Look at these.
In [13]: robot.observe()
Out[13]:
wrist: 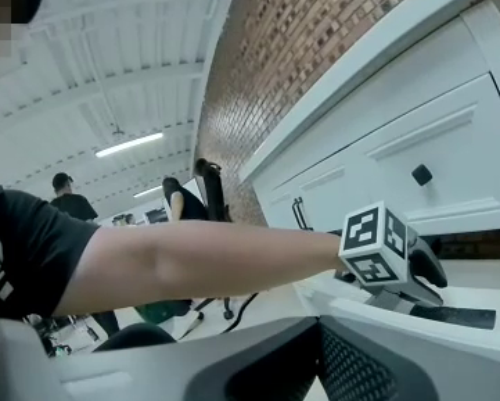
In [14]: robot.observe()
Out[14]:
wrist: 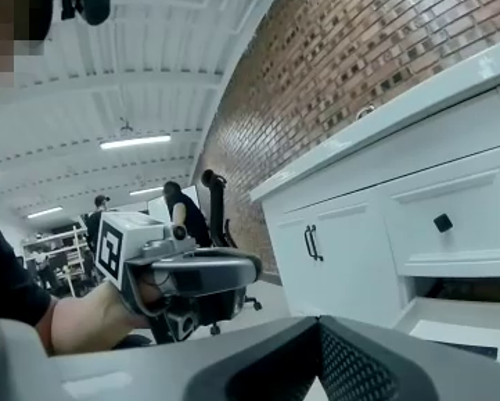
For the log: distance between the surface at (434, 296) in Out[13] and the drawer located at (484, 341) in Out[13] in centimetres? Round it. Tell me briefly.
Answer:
Around 15 centimeters, point to point.
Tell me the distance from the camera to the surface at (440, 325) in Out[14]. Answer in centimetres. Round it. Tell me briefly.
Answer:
About 28 centimeters.
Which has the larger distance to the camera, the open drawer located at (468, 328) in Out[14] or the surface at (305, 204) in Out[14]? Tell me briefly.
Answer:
The surface at (305, 204) in Out[14] is deeper.
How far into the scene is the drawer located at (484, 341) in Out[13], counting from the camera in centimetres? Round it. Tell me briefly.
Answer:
Roughly 8 centimeters.
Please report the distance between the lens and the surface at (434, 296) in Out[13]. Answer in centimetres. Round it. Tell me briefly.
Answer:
Approximately 20 centimeters.
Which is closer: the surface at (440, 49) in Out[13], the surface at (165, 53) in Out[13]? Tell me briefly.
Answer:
Should be the surface at (440, 49) in Out[13].
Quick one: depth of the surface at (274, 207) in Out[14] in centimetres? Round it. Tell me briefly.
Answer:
89 centimeters.
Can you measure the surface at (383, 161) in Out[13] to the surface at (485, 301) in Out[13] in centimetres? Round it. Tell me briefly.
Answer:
I'd say 32 centimeters.
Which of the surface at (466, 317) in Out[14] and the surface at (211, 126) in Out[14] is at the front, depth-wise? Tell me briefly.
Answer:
Pretty sure it's the surface at (466, 317) in Out[14].
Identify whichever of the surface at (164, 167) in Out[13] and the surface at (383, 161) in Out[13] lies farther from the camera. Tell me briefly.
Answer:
The surface at (164, 167) in Out[13] is deeper.
